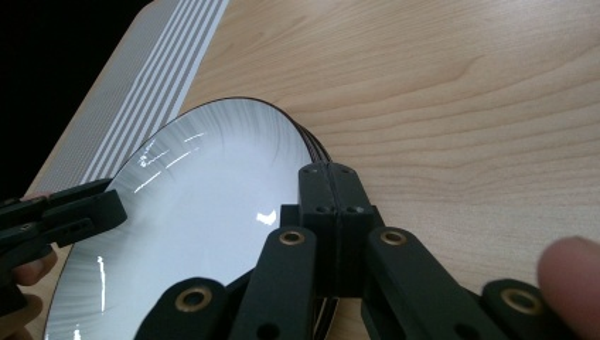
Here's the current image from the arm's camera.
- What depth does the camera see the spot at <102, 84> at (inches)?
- 20.5 in.
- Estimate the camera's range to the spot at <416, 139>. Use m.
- 0.163 m.
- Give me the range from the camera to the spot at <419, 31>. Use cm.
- 19.7 cm.
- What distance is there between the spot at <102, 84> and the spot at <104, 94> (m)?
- 0.046 m.
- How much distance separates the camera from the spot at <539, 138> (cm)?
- 13.3 cm.
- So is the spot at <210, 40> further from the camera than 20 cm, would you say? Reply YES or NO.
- YES.
